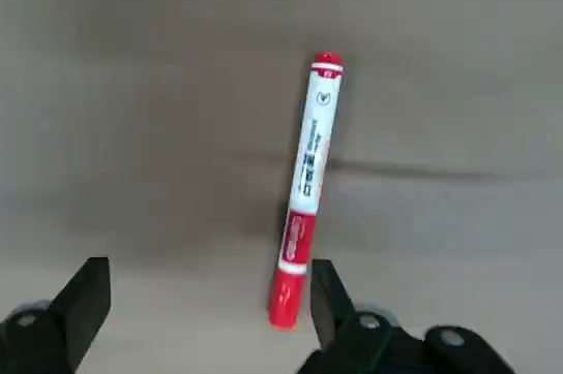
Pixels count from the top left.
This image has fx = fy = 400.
Operator: Compute the left/right, up/down and forward/back components of the move to the marker @ x=327, y=70, in the hand frame. [inches]
Robot: right: 2.0 inches, up: 3.1 inches, forward: 1.8 inches
Operator: how far should the hand go to the side and up or down to be in front of the red cap @ x=288, y=287
[inches]
Robot: right: 1.4 inches, down: 1.2 inches
Operator: how far do I still have to push forward to be even with the red cap @ x=288, y=287
[inches]
Robot: 1.8 inches
